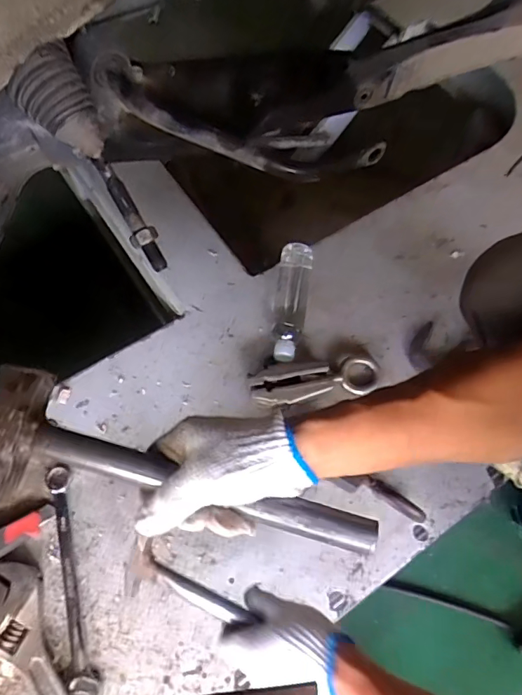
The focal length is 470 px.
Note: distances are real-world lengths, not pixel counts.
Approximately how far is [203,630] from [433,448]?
0.413 metres

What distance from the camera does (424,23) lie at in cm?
103.4

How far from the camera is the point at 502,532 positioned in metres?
1.159

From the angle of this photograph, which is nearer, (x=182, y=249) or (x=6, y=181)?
(x=6, y=181)

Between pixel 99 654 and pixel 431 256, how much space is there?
78.2cm

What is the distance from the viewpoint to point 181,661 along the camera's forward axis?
1.883 feet

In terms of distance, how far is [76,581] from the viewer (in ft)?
1.999

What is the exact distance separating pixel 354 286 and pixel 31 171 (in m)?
0.521

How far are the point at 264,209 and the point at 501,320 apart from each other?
1.057 m

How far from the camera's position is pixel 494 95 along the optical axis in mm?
957

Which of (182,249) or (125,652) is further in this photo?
(182,249)

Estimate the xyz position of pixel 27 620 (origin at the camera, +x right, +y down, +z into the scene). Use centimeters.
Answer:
(-28.5, 33.4, 57.2)

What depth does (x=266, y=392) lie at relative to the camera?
0.680m

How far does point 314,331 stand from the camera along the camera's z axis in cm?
76.7

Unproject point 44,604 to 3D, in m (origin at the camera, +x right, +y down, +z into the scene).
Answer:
(-0.274, 0.326, 0.593)

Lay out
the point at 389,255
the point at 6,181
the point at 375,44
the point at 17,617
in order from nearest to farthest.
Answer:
the point at 6,181 < the point at 17,617 < the point at 389,255 < the point at 375,44

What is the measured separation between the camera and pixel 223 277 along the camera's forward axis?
0.817 m

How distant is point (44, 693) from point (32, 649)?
0.163 ft

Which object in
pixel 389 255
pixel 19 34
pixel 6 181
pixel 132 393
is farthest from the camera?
pixel 389 255

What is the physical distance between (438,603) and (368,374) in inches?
26.93

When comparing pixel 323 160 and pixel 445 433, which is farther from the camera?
pixel 323 160

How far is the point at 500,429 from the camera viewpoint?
0.355 meters

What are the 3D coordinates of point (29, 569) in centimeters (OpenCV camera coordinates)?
(-29.7, 28.6, 60.0)
